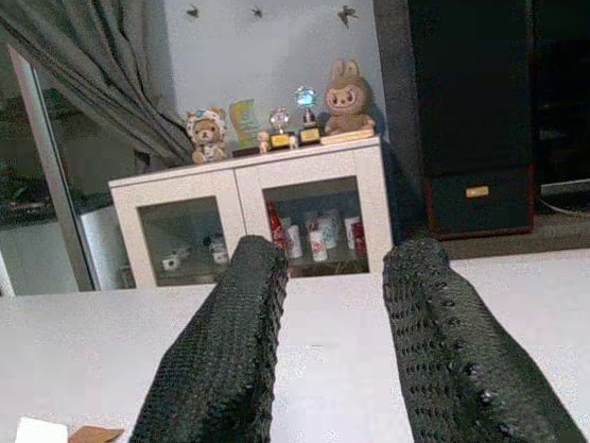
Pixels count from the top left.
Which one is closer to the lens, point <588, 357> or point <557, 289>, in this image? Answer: Point <588, 357> is nearer.
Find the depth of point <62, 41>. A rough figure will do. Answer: Around 139cm.
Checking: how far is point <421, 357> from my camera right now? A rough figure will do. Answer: Roughly 8cm from the viewpoint.
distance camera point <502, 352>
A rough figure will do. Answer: Its depth is about 6cm.
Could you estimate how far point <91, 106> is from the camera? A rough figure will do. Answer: Approximately 144cm.
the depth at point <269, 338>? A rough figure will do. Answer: About 7cm from the camera.
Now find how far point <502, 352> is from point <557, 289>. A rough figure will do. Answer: Roughly 50cm in a straight line.
